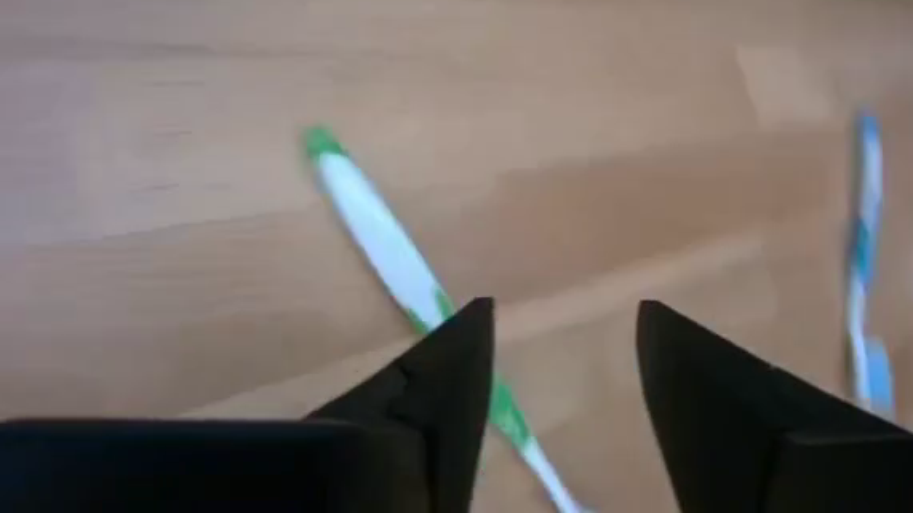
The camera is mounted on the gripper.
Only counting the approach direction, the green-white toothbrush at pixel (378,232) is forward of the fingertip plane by 5.6 cm.
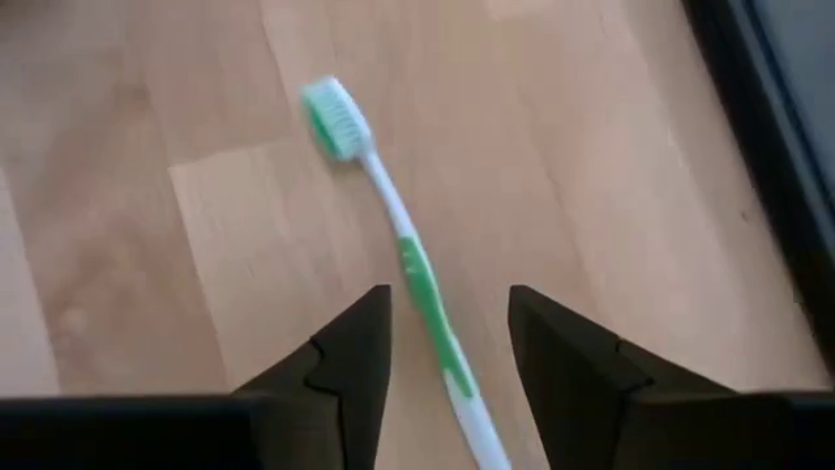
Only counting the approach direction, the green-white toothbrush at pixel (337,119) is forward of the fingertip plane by 6.6 cm.
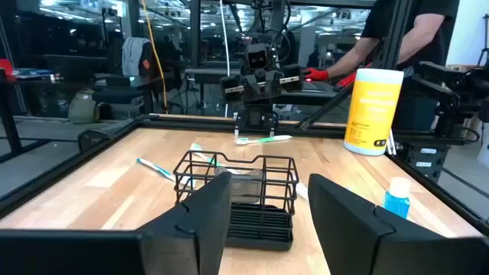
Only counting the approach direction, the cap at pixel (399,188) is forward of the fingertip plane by 19.1 cm.
